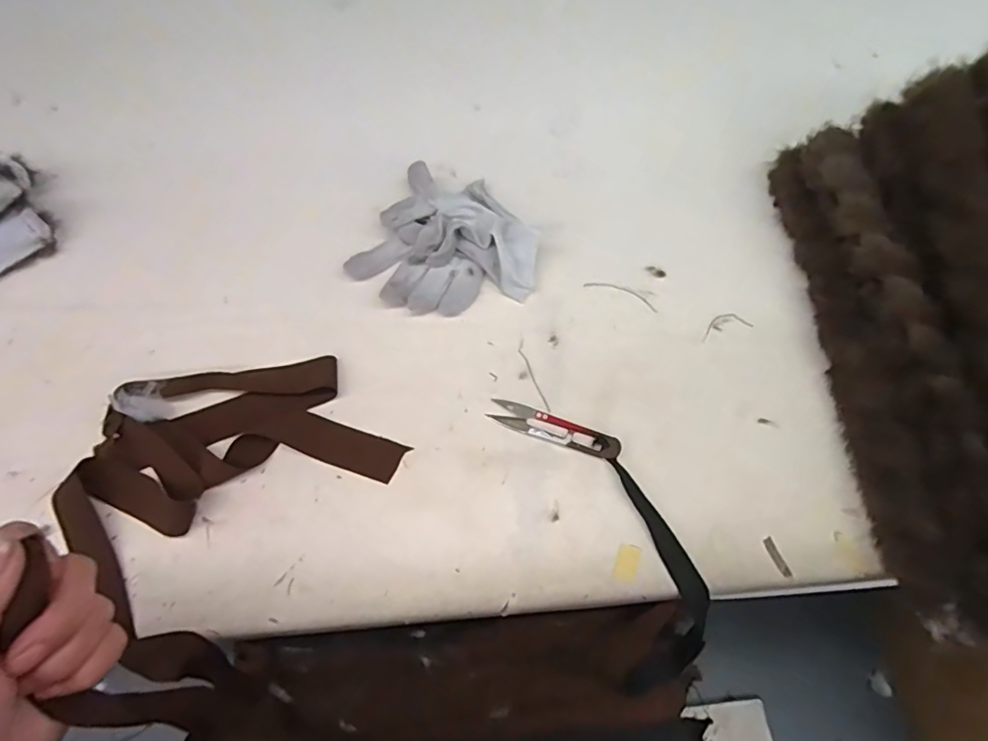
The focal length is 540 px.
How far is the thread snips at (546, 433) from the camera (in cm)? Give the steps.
Opposite edges: (493, 402), (621, 447)
Physical size ≈ 10.2 cm
Size in pixels = √((621 - 493)² + (447 - 402)²) = 136 px
Depth = focal length × physical size / size in pixels = 540 × 10.2 / 136 = 40.5 cm
